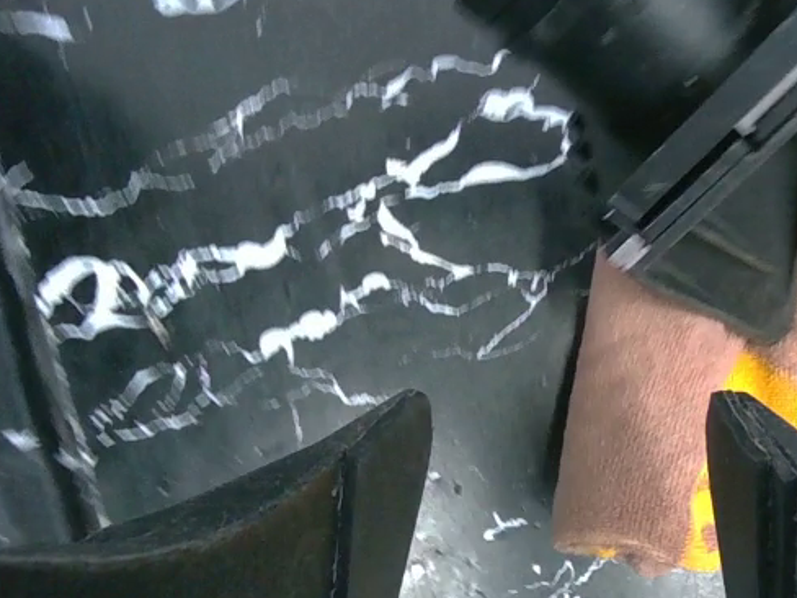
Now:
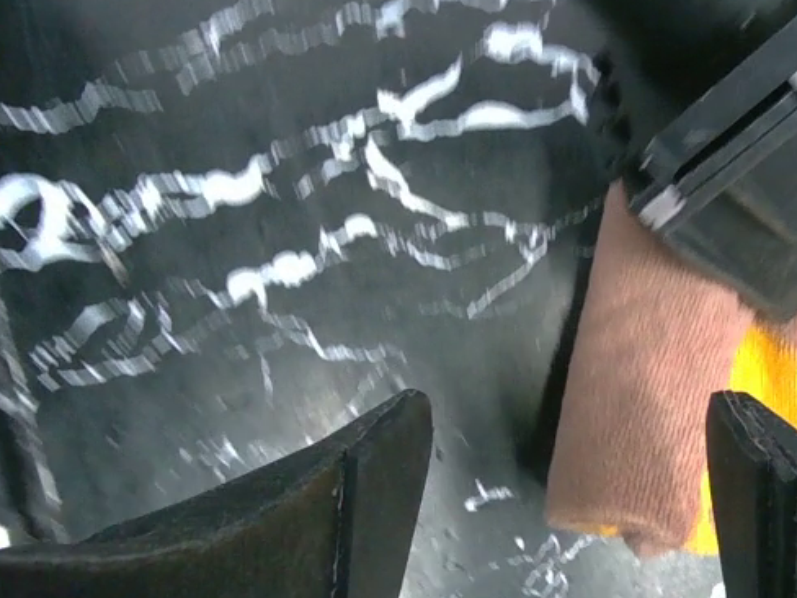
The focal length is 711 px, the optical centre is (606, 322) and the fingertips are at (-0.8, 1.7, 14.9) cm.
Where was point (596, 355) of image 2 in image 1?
[592, 389]
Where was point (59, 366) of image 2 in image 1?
[114, 425]
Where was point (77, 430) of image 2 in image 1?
[132, 483]
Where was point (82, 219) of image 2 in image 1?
[130, 292]
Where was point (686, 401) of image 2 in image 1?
[674, 428]
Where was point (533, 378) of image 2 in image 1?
[540, 413]
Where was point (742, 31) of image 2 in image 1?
[686, 91]
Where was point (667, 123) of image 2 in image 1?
[626, 177]
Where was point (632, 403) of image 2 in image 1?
[625, 433]
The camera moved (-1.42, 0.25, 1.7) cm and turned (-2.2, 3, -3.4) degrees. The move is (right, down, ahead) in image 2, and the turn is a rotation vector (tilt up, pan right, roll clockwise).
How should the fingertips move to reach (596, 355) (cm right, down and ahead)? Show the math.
In image 1: (592, 389)
Lens distortion: small
Corrected for the turn = (592, 389) rotated by (2.2, -3, 3.4) degrees = (552, 360)
Disparity in x = 552 - 596 = -44 px
Pixels from centre = 552 - 606 = -54 px
Depth = (focal length * move right - pixels from centre * move ahead) / disparity = (711 * (-1.42) - (-54) * 1.7) / (-44) = (-1009.62 - (-91.8)) / (-44) = -917.82 / (-44) = 20.9 cm
Right of the camera = (x - centre x) * depth / focal length = (596 - 606) * 20.9 / 711 = -0.3 cm
Down from the camera = (y - centre y) * depth / focal length = (355 - 322) * 20.9 / 711 = 1.0 cm
From the fingertips = (right, down, depth) - fingertips = (-0.3, 1.0, 20.9) - (-0.8, 1.7, 14.9) = (0.5, -0.7, 6.0) cm
Would the fingertips close on that exact spot? no
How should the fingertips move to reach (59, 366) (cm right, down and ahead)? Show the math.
In image 1: (114, 425)
Lens distortion: small
Corrected for the turn = (114, 425) rotated by (2.2, -3, 3.4) degrees = (54, 369)
Disparity in x = 54 - 59 = -5 px, too small to triangulate
Estimated depth ≈ 22.6 cm
Right of the camera ≈ -17.7 cm
Down from the camera ≈ 1.4 cm
From the fingertips = (right, down, depth) - fingertips = (-17.7, 1.4, 22.6) - (-0.8, 1.7, 14.9) = (-16.9, -0.3, 7.7) cm
Would the fingertips close on that exact spot? no
